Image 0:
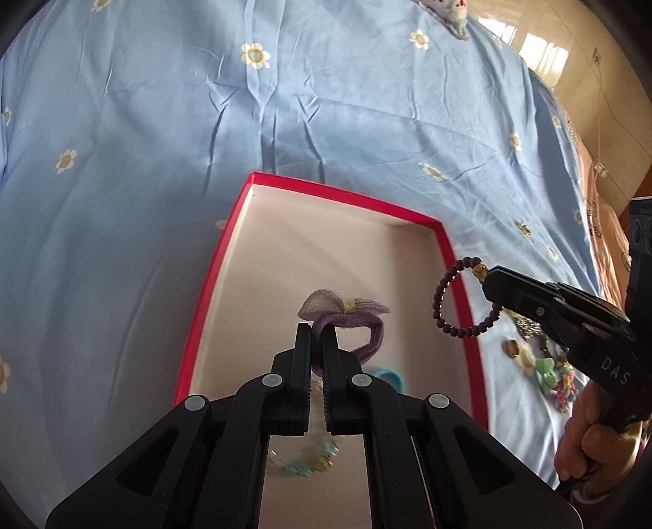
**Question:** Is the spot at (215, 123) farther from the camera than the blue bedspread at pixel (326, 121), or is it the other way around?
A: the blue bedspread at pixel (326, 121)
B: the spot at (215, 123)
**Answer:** A

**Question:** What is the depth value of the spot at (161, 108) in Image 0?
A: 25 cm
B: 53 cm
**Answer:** A

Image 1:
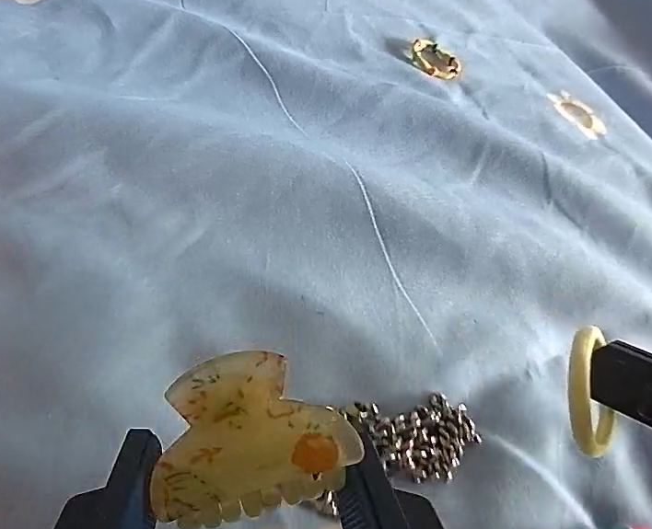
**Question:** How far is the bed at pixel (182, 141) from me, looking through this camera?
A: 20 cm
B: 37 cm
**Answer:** A

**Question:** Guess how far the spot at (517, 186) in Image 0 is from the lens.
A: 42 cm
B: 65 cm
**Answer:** A

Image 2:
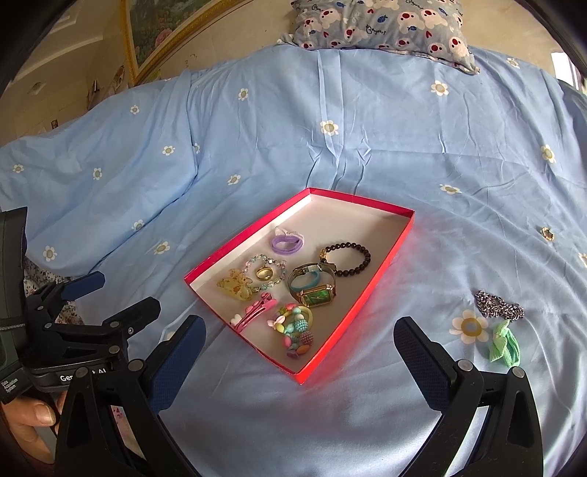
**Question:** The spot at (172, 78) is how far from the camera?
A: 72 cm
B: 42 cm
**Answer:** A

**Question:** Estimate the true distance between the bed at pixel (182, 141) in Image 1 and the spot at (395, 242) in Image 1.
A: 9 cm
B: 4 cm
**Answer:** A

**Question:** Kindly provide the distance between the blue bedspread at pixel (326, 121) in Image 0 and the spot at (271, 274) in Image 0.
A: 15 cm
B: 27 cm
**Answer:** B

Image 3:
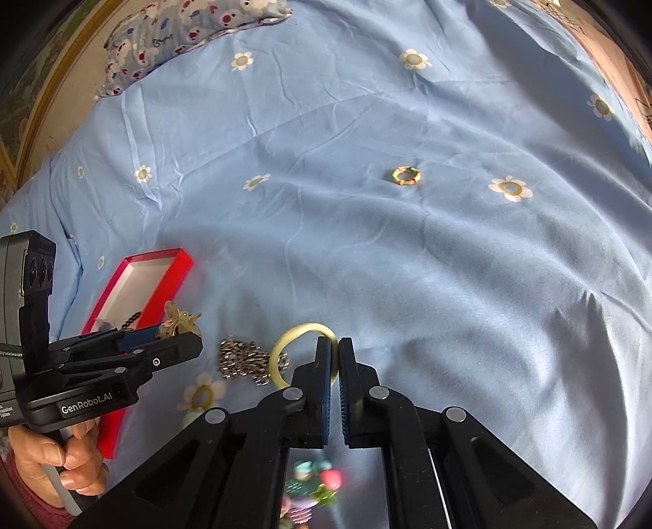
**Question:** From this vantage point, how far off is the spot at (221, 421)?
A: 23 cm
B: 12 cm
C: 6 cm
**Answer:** C

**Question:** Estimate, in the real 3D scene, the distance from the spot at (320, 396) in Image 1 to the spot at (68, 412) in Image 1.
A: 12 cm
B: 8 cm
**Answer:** B

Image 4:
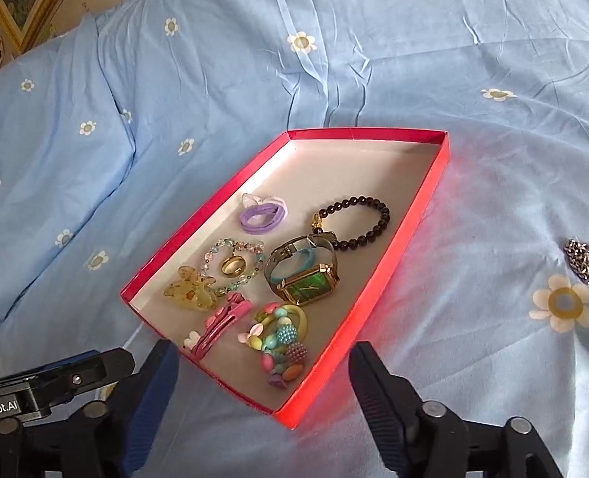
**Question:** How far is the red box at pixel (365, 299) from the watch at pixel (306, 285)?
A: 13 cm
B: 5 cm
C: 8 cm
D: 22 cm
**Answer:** B

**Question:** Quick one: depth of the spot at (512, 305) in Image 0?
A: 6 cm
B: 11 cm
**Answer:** B

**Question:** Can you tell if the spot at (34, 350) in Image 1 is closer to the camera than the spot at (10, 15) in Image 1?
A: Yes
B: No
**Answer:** A

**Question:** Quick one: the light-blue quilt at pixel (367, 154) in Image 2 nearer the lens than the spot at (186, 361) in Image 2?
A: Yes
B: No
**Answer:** B

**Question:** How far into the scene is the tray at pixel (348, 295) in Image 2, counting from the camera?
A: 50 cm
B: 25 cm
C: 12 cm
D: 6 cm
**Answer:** B

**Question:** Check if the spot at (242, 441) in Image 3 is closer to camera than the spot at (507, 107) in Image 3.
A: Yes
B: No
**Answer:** A

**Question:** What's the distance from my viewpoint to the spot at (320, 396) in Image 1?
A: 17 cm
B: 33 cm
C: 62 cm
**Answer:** A

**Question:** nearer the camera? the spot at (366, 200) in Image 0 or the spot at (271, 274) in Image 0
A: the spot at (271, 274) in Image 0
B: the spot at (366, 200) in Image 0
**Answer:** A

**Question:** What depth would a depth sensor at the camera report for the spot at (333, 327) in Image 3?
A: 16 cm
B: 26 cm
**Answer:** A

